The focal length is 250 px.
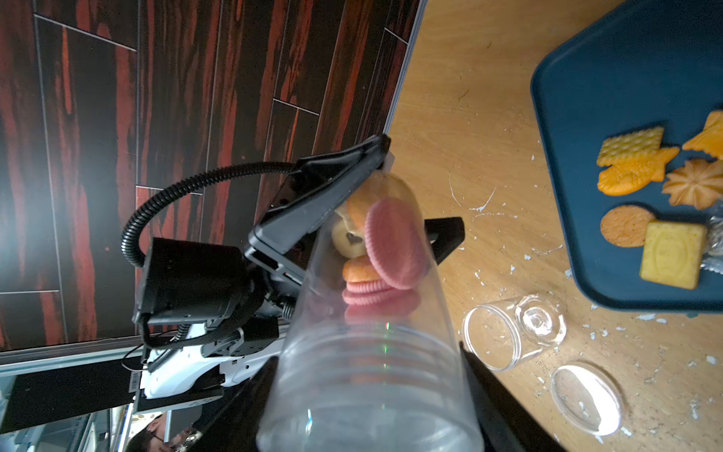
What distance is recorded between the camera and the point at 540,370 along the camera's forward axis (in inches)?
12.99

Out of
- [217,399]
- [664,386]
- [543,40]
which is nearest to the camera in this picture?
[664,386]

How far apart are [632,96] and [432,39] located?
14.73 inches

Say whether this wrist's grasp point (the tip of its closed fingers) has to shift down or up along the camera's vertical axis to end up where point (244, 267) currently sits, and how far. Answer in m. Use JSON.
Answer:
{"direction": "up", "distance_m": 0.020}

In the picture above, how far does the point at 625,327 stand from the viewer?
0.268m

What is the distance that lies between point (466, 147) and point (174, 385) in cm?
54.2

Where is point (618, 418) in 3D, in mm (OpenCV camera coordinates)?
(267, 192, 267)

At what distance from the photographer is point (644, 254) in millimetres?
252

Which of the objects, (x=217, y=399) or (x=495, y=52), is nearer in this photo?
(x=217, y=399)

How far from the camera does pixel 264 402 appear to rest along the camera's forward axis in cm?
7.5

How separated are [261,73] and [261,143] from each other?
0.135m

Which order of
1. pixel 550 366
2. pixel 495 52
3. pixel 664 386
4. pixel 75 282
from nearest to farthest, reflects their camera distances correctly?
pixel 664 386, pixel 550 366, pixel 495 52, pixel 75 282

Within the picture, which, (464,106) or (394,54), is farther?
(394,54)

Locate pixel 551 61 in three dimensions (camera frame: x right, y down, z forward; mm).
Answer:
(248, -203, 338)

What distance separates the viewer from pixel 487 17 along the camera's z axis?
1.400ft

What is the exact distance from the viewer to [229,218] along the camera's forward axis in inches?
24.02

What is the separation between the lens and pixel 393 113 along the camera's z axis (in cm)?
65.3

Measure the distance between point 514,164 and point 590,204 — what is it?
0.107 meters

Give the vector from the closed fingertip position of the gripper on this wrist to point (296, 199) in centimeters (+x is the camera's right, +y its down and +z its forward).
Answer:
(-3.7, -6.3, 3.7)

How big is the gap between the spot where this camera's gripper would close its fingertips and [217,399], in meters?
0.408

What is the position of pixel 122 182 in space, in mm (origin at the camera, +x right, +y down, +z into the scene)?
(-477, -76, 495)

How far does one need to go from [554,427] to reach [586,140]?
0.330 m

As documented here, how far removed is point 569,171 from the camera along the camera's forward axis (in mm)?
316

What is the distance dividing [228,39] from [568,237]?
0.644 m

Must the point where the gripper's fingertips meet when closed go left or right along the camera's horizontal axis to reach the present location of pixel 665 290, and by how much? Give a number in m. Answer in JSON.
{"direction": "right", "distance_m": 0.291}

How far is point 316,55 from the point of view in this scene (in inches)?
22.45

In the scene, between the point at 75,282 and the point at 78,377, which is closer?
the point at 75,282
